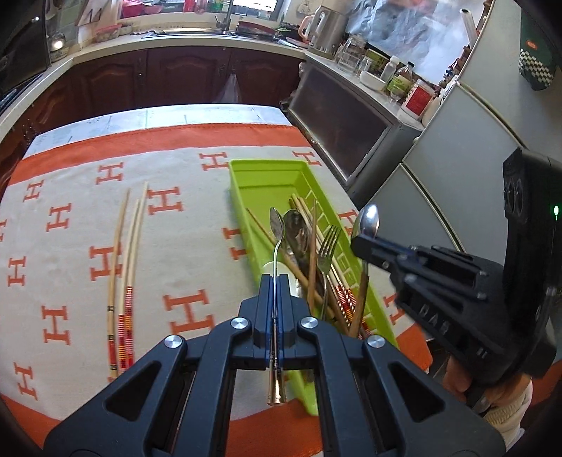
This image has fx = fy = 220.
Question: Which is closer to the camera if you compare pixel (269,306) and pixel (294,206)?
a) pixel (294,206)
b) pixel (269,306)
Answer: b

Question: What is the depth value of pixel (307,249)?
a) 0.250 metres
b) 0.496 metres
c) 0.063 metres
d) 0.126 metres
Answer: a

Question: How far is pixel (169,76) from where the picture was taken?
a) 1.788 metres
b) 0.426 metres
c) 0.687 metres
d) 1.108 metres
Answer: c

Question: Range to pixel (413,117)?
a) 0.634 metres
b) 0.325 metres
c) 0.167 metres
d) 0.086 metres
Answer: a

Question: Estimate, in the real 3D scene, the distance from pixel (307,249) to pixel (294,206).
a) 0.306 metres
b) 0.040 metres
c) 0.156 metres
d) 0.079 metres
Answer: d

